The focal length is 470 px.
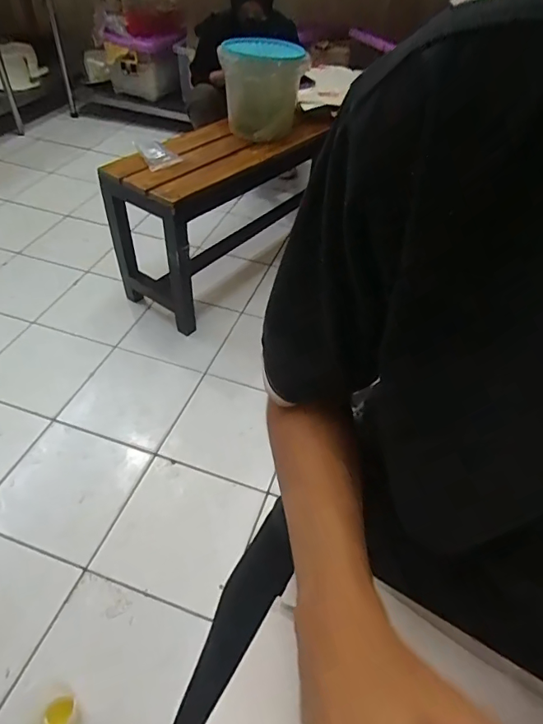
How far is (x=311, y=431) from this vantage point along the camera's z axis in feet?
1.121

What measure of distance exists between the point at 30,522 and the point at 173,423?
41.6cm

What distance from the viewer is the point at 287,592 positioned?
406 mm

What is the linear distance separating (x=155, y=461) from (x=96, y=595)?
1.091 ft

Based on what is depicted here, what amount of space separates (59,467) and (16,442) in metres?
0.159

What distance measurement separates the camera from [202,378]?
4.610ft

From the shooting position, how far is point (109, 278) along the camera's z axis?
1.746 m

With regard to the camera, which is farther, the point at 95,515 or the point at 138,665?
the point at 95,515

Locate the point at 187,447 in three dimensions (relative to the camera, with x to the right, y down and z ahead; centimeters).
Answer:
(-22.1, 22.8, 123.6)

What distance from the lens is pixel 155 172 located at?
50.24 inches

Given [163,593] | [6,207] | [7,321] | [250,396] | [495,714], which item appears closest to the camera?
[495,714]

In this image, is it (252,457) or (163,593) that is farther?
(252,457)

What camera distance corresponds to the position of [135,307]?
1.616 metres

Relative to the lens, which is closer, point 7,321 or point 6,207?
point 7,321

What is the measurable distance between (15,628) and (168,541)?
12.96 inches

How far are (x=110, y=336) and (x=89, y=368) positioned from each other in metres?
0.138

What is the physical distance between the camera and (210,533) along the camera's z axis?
1087mm

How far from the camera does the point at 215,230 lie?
6.597ft

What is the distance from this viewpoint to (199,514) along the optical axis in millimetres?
1123

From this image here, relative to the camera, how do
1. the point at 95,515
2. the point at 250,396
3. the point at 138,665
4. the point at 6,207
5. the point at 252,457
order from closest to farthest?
1. the point at 138,665
2. the point at 95,515
3. the point at 252,457
4. the point at 250,396
5. the point at 6,207

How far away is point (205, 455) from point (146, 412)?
9.91 inches

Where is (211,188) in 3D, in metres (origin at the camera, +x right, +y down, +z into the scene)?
(-0.160, -0.458, 1.233)

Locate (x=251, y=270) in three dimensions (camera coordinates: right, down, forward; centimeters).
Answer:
(-7.8, -35.3, 179.5)
